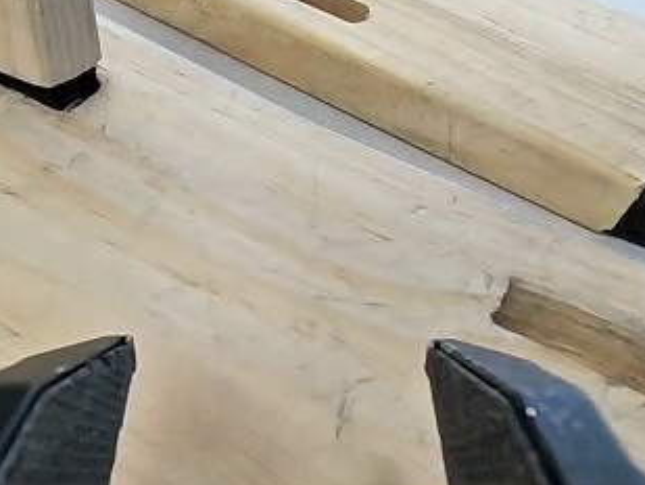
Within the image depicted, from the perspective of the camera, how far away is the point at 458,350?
92 millimetres

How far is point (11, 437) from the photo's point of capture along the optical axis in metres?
0.064

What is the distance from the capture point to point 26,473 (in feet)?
0.208

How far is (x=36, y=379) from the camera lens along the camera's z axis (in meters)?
0.073

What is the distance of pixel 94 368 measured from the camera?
0.083 meters
